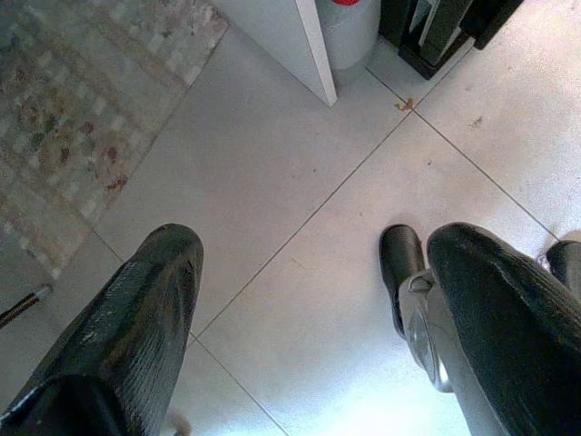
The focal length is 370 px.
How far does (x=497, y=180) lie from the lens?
23.60 inches

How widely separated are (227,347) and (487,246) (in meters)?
0.689

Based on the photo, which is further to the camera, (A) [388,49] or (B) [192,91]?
(B) [192,91]

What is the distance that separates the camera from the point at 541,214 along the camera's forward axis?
591 mm

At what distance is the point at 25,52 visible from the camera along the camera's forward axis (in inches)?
30.10

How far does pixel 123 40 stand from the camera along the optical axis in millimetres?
721

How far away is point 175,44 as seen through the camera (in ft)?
2.295

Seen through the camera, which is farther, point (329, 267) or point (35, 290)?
point (35, 290)

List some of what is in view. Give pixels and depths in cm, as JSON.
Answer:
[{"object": "floor tiles", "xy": [273, 201], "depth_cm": 67.1}]

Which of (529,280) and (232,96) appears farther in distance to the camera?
(232,96)

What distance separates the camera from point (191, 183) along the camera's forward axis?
707 millimetres

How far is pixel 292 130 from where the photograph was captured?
658mm

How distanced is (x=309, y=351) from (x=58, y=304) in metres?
0.546

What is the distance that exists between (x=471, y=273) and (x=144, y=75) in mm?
771

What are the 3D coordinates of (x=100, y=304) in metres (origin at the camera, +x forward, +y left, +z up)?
(0.065, 0.034, -0.015)

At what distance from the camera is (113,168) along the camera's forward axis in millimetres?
744

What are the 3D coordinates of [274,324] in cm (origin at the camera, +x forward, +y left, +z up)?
(68.2, 3.4, -19.8)

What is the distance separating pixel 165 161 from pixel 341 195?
34.7 cm
